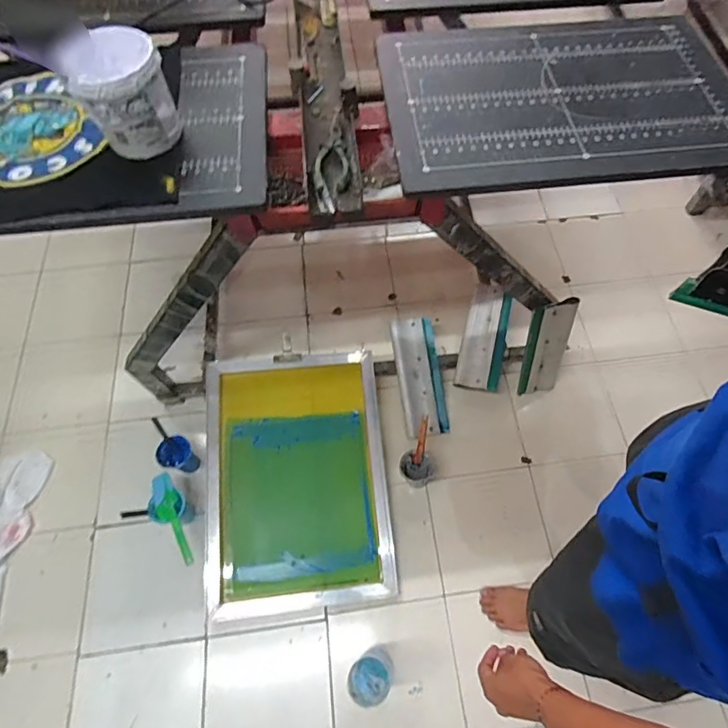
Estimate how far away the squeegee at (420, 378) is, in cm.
143.7
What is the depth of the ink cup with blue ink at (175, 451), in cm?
131.3
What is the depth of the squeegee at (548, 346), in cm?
136.5
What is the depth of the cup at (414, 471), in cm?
132.2
